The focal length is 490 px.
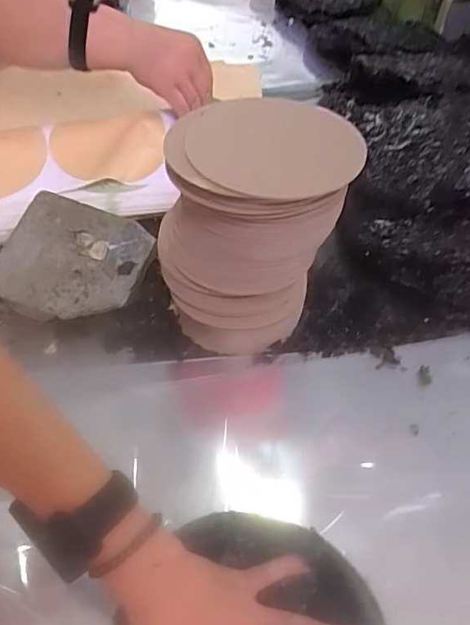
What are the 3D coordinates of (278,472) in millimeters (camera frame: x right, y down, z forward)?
(40, 153, 438)

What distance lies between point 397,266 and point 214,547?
0.374 m

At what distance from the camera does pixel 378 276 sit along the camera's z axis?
580 millimetres

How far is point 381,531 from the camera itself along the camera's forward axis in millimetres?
404

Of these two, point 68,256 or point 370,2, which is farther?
point 370,2

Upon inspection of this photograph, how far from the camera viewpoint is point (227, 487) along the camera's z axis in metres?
0.430

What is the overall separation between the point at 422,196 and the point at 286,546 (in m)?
0.420

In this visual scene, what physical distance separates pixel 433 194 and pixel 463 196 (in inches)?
1.18

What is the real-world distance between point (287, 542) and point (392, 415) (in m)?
0.194

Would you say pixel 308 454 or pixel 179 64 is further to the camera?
pixel 179 64

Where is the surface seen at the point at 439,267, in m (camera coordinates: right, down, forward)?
(0.212, -0.039, 0.542)

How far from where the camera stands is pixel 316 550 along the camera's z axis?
0.325m

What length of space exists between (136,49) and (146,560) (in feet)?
1.972

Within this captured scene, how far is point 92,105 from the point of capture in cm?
83.1

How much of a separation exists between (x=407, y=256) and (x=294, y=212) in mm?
220

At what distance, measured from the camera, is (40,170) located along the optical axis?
2.054 feet

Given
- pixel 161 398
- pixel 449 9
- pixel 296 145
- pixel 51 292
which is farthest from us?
pixel 449 9

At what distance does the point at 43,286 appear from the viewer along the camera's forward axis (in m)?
0.529

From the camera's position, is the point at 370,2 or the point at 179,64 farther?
the point at 370,2

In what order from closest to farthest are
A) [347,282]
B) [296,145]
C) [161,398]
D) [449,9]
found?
[296,145], [161,398], [347,282], [449,9]

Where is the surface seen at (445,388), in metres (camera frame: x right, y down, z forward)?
(0.213, 0.083, 0.503)

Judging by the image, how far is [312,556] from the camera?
32.4 centimetres

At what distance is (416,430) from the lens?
0.464 m
